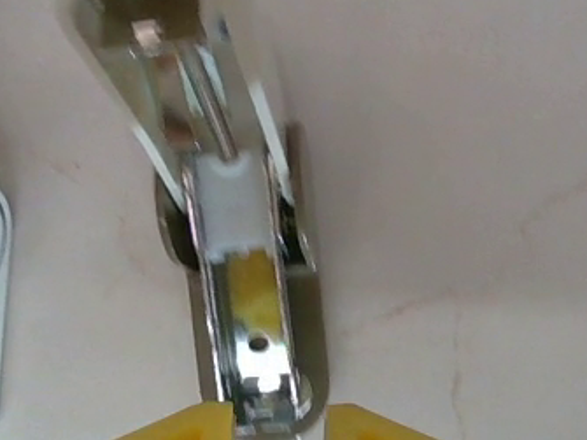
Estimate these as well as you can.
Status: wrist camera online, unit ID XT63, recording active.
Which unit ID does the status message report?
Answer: Unit ID XT63
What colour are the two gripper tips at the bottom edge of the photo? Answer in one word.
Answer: Yellow
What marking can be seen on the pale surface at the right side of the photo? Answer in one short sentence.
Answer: It has faint brownish-pink veins, like marble.
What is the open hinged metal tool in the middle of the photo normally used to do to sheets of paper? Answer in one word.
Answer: Stapling
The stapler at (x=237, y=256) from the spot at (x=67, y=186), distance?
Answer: About 4.7 centimeters.
